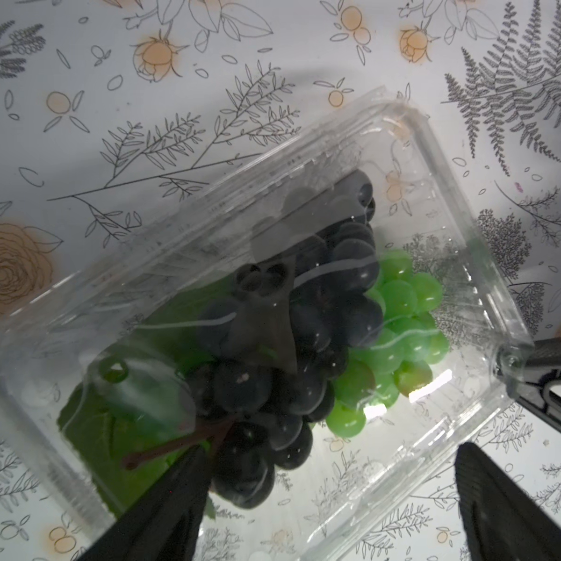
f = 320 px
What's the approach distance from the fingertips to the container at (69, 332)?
2.4 in
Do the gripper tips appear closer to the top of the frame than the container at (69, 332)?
no
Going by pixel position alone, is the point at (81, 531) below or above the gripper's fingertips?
below
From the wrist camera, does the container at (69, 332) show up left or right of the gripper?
left
